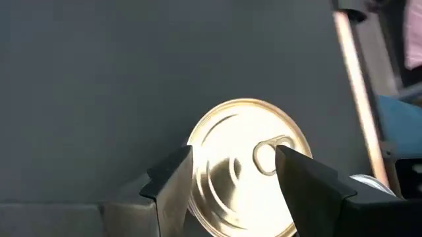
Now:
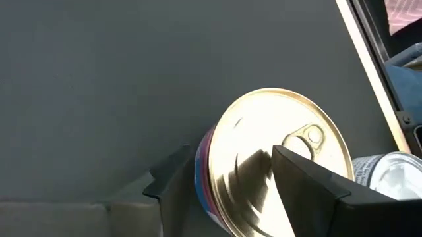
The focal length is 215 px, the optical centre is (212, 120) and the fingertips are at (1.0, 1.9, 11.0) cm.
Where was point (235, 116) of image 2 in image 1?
[213, 121]
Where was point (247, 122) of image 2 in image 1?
[225, 128]
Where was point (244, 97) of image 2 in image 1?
[225, 104]
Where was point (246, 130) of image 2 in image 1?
[224, 134]
